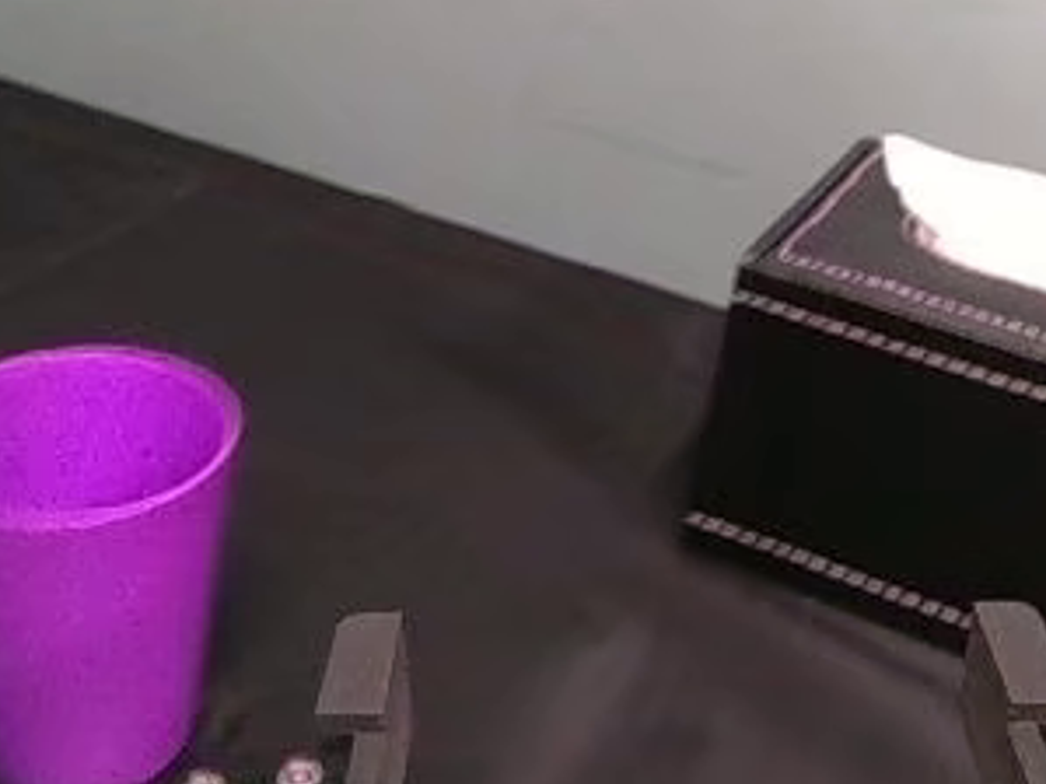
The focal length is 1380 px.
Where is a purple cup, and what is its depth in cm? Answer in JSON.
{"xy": [64, 474], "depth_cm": 31.4}
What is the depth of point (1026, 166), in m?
0.732
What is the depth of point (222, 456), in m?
0.275
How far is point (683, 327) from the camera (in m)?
0.527
